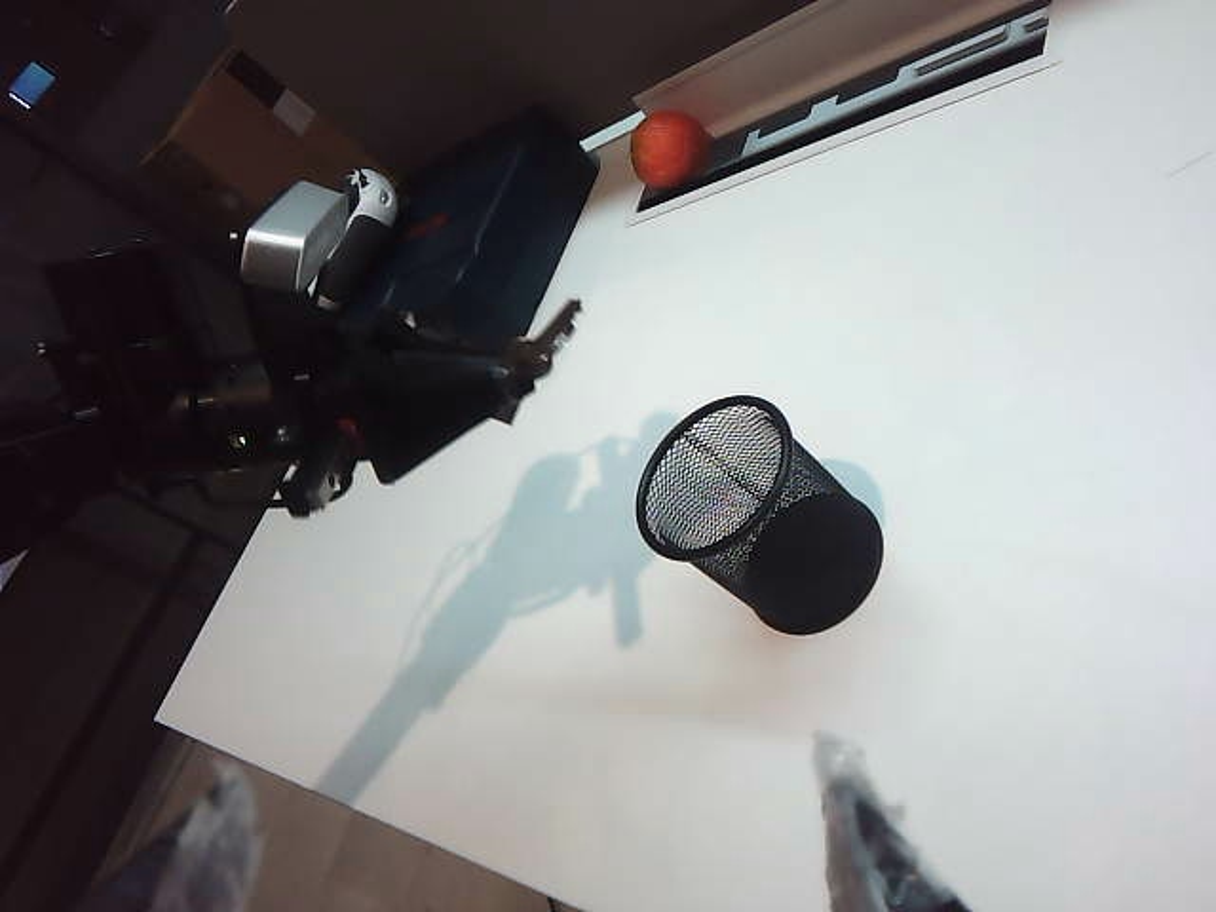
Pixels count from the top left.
Pushing the orange ball to the black basket located at <817, 550> moves it, in depth from the camera, closer
The black basket located at <817, 550> is the target; the vertical direction the orange ball needs to travel in the image is down.
